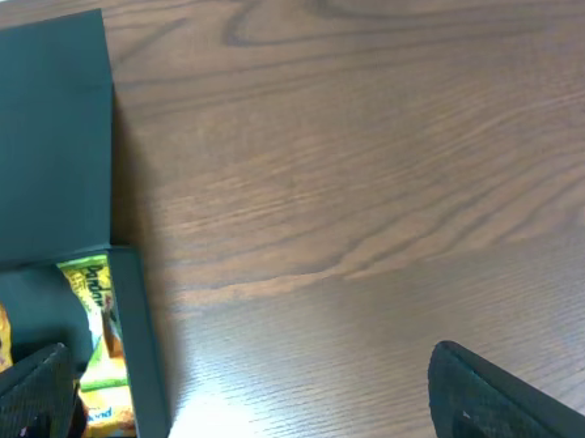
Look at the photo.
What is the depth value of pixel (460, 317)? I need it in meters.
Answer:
Around 0.418 meters.
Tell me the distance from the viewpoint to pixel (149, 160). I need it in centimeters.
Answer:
Its depth is about 40.2 centimeters.
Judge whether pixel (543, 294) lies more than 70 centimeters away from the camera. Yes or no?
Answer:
No
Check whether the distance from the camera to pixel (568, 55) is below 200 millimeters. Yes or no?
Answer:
No
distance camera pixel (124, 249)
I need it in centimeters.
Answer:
Around 35.6 centimeters.
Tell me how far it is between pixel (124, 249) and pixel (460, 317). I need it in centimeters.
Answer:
They're about 31.5 centimeters apart.
